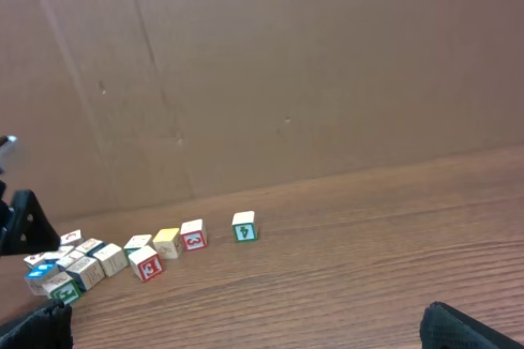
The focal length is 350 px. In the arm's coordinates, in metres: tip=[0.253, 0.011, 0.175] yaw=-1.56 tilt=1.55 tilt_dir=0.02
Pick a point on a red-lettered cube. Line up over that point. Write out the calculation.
Red-lettered cube: at (145, 260)
Where the gripper would land: below the image
Offset right in the image ≈ -0.177 m
Offset up in the image ≈ 0.284 m
Image right, in the arm's axes = (cos(yaw), sin(yaw)) = (cos(-1.56), sin(-1.56)) = (0.011, -1.000)
Image up, in the arm's axes = (-sin(yaw), cos(yaw)) = (1.000, 0.011)
Move = offset right × image right + offset up × image up = -0.177 × (0.011, -1.000) + 0.284 × (1.000, 0.011) = (0.282, 0.180) m
Goal = tip + move = (0.253, 0.011) + (0.282, 0.180) = (0.535, 0.191) m
Distance to move = √(0.282² + 0.180²) = 0.335 m
Lined up before moving (within 0.02 m)? 0.335 ≥ 0.02, so no
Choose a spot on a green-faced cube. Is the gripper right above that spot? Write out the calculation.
Green-faced cube: at (244, 230)
Where the gripper would land: below the image
Offset right in the image ≈ -0.052 m
Offset up in the image ≈ 0.336 m
Image right, in the arm's axes = (cos(yaw), sin(yaw)) = (cos(-1.56), sin(-1.56)) = (0.011, -1.000)
Image up, in the arm's axes = (-sin(yaw), cos(yaw)) = (1.000, 0.011)
Move = offset right × image right + offset up × image up = -0.052 × (0.011, -1.000) + 0.336 × (1.000, 0.011) = (0.335, 0.056) m
Goal = tip + move = (0.253, 0.011) + (0.335, 0.056) = (0.588, 0.067) m
Distance to move = √(0.335² + 0.056²) = 0.340 m
Lined up (within 0.02 m)? 0.340 ≥ 0.02, so no
